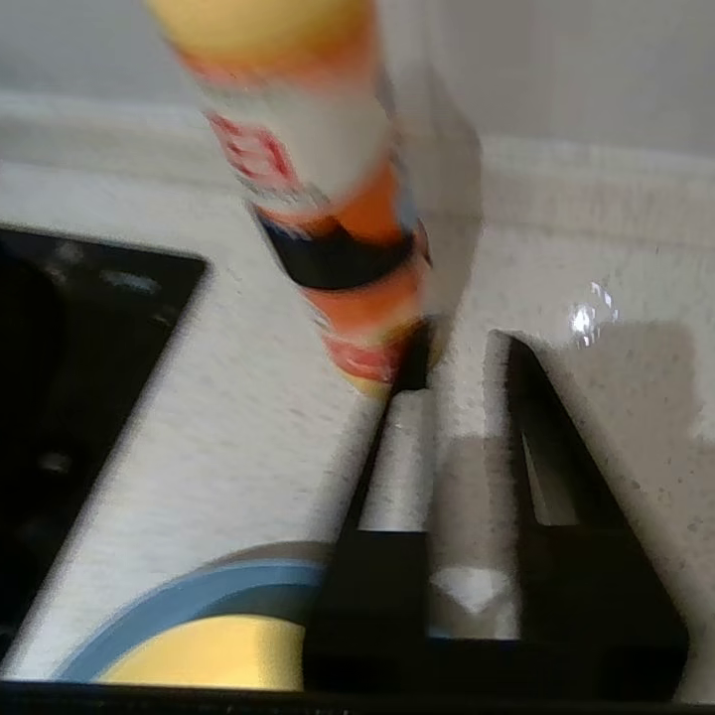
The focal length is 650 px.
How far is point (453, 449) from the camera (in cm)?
29.7
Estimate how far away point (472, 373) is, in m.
0.318
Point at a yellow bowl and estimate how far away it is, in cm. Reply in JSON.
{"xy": [222, 651], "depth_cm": 22.5}
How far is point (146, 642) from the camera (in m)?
0.231
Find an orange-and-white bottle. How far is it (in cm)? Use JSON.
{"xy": [279, 56], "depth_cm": 14.4}
